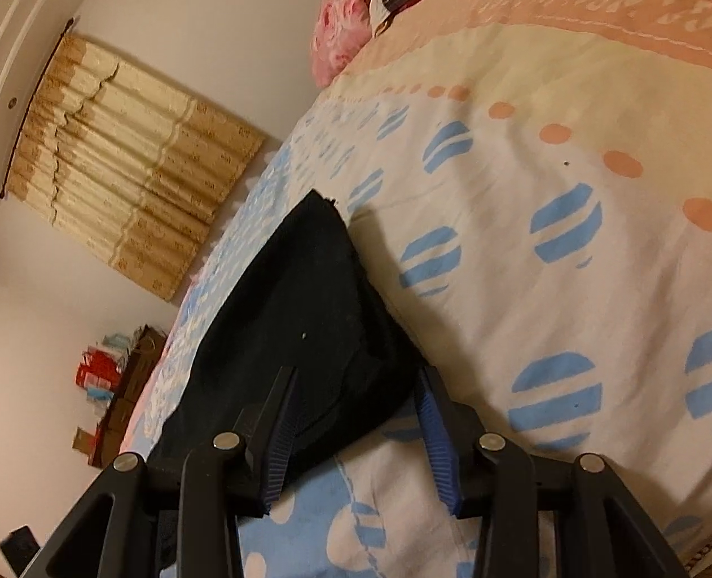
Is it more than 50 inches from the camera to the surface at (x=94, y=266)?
yes
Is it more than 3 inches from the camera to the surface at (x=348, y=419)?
yes
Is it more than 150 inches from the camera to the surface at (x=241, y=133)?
no
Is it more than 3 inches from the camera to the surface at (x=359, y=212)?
yes
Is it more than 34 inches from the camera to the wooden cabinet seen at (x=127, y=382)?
yes
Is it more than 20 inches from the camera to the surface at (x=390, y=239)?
no
